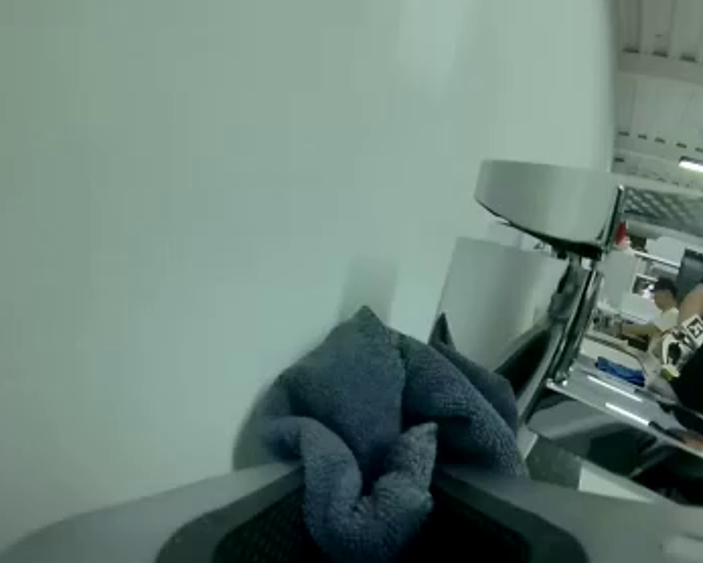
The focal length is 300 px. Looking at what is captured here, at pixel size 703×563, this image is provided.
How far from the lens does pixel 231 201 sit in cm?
7.9

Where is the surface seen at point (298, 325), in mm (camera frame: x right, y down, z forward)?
(-19, 15, 107)

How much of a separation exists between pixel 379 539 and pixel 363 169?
4.81 inches

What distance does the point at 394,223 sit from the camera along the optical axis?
0.133 metres

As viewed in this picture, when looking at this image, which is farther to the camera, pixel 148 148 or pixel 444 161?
pixel 444 161

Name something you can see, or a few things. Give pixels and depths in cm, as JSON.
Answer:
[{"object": "cloth", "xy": [385, 410], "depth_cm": 10.0}]

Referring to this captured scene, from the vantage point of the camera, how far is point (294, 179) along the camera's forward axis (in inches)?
3.59

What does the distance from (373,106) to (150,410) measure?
0.408ft

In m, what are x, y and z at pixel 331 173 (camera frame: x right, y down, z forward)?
(-0.007, -0.037, 0.101)

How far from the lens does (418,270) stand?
157 mm

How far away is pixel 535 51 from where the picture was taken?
22.8cm

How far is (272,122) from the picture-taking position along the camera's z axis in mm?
81

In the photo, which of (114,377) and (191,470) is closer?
(114,377)

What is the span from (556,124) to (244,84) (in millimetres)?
413

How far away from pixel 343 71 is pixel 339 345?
0.097m

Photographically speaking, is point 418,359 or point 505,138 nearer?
point 418,359

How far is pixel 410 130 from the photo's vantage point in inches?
4.97

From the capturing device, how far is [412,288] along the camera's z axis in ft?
0.516
